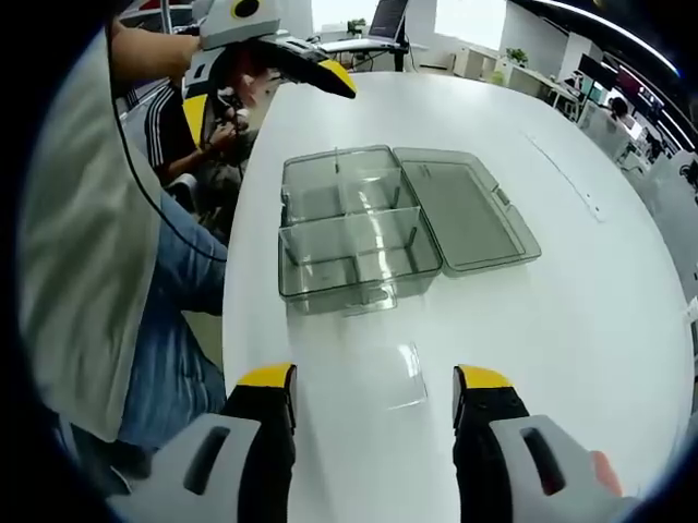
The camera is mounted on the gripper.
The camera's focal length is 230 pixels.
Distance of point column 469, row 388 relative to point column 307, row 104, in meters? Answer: About 0.58 m.
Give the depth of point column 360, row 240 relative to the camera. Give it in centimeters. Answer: About 20 cm.
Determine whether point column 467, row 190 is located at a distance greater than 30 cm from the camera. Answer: No.
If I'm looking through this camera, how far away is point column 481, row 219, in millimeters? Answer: About 222 mm.
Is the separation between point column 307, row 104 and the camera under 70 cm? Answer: Yes.
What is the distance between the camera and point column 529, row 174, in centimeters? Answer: About 29 cm.
